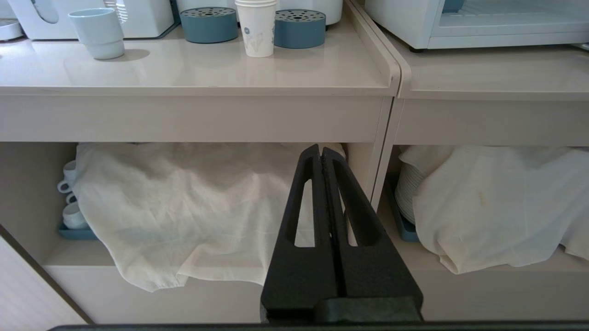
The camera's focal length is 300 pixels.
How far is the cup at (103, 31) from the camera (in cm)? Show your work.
True span: about 7.4 cm
Opposite edges: (78, 39), (120, 26)
Span in pixels = sqrt((120 - 78)^2 + (39 - 26)^2) = 44 px
Distance = focal length * true span / span in pixels = 300 * 7.4 / 44 = 50.5 cm
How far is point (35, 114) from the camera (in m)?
0.487
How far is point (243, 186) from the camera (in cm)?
72.9
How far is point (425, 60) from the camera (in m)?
0.548
